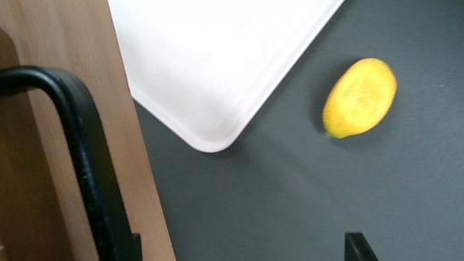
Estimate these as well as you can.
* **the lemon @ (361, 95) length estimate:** 3 inches
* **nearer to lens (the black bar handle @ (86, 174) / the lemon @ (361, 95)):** the black bar handle
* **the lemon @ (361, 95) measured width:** 2 inches
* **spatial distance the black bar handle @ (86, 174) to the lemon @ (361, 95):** 10 inches
